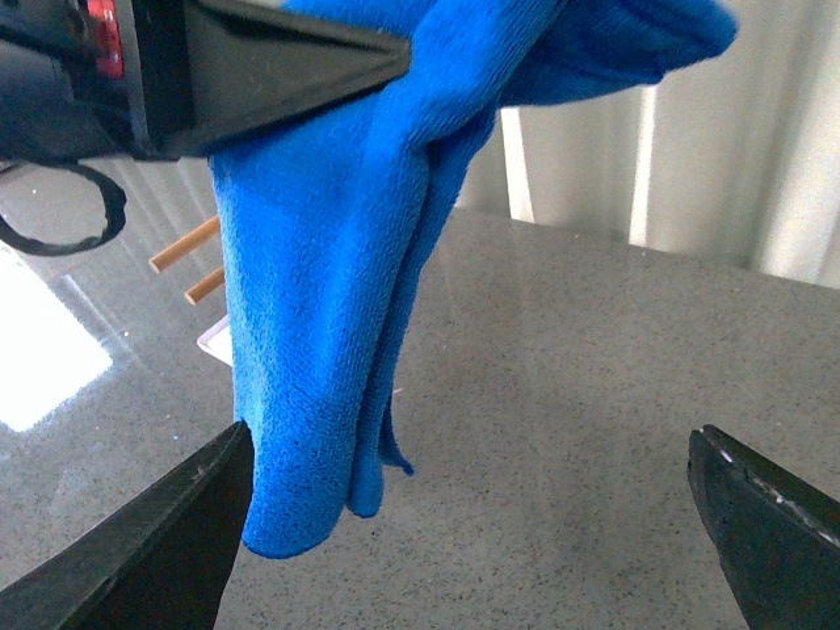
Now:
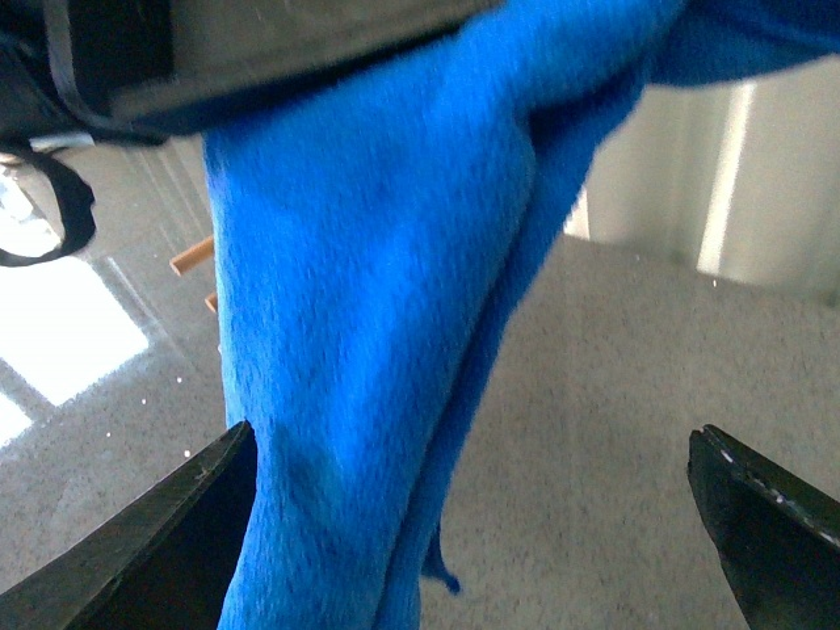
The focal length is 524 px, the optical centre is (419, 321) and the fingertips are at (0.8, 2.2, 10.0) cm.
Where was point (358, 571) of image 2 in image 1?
[339, 425]
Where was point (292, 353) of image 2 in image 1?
[287, 296]
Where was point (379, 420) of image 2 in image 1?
[346, 329]
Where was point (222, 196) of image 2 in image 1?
[230, 195]
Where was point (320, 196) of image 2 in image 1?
[299, 195]
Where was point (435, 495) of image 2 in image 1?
[383, 384]
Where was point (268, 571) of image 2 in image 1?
[281, 438]
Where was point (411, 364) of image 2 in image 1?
[362, 295]
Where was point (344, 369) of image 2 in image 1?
[322, 302]
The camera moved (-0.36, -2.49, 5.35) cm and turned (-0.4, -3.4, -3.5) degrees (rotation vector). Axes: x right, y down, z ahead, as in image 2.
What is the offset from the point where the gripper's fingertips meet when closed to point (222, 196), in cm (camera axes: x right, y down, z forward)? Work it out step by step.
Same point in image 1: (230, 195)
Lens distortion: small
Corrected for the turn = (230, 195) rotated by (0.4, 3.4, 3.5) degrees = (272, 183)
Shift in x = 272 - 222 = 50 px
Pixels from centre = 272 - 419 = -147 px
Depth = (focal length * move right - pixels from centre * move ahead) / shift = (524 * (-0.36) - (-147) * 5.35) / 50 = (-188.64 - (-786.45)) / 50 = 597.81 / 50 = 12.0 cm
Right of the camera = (x - centre x) * depth / focal length = (222 - 419) * 12.0 / 524 = -4.5 cm
Down from the camera = (y - centre y) * depth / focal length = (196 - 321) * 12.0 / 524 = -2.9 cm
Offset = (right, down, depth) - fingertips = (-4.5, -2.9, 12.0) - (0.8, 2.2, 10.0) = (-5.3, -5.1, 2.0) cm
Between the fingers? no
